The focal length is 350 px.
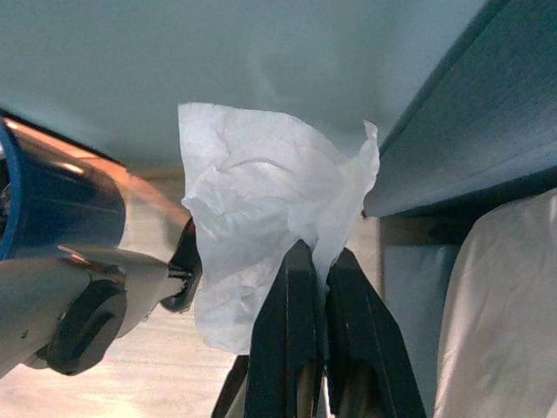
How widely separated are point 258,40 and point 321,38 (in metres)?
0.044

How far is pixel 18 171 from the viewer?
0.433 m

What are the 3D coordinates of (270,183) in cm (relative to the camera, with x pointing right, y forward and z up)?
(-0.3, 11.6, 0.7)

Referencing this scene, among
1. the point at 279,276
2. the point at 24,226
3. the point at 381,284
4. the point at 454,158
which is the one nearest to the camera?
the point at 279,276

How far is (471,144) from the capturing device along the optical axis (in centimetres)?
24.4

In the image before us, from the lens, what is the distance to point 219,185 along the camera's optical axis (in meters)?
0.127

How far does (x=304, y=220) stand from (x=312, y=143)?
24mm

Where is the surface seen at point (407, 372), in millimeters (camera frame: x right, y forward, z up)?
(24, 65, -31)

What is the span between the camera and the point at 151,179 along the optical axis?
72.5 cm

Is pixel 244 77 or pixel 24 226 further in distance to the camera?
pixel 24 226

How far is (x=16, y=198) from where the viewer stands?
43.2 cm

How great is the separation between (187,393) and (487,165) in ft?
2.291

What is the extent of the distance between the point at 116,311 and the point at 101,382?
515 mm

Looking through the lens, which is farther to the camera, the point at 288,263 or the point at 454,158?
the point at 454,158

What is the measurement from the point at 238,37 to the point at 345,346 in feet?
0.741

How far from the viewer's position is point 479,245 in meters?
0.298

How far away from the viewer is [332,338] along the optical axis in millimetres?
74

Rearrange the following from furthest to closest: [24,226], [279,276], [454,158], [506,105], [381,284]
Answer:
1. [381,284]
2. [24,226]
3. [454,158]
4. [506,105]
5. [279,276]

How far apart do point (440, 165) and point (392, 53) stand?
9.9 cm

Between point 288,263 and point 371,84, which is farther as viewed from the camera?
point 371,84

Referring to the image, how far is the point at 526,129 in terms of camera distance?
0.638ft

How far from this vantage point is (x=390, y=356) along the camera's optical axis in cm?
6.7

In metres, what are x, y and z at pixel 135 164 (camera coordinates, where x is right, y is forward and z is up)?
(-0.278, 0.687, 0.077)
